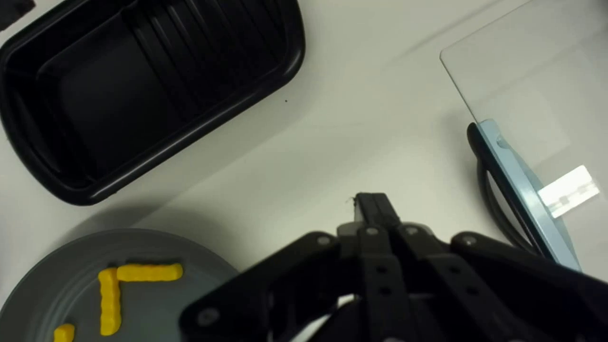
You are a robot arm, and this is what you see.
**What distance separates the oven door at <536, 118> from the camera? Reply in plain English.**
10.4 inches or so.

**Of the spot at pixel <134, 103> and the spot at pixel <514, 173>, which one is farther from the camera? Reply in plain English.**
My answer is the spot at pixel <134, 103>.

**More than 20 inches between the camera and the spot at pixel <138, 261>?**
nope

